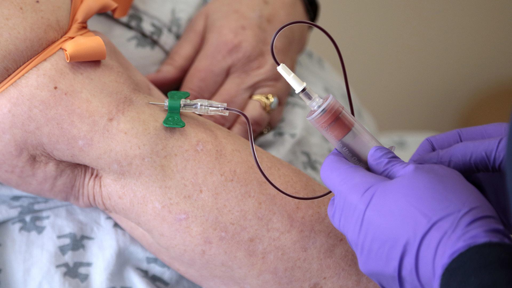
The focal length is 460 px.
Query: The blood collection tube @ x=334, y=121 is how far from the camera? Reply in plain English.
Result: From the viewpoint of this photo, the blood collection tube @ x=334, y=121 is 11.3 inches away.
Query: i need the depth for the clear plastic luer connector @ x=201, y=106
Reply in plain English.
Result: Seen from the camera, the clear plastic luer connector @ x=201, y=106 lies at a depth of 11.8 inches.
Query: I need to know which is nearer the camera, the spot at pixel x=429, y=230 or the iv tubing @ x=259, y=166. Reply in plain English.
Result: Out of the spot at pixel x=429, y=230 and the iv tubing @ x=259, y=166, closest to the camera is the spot at pixel x=429, y=230.
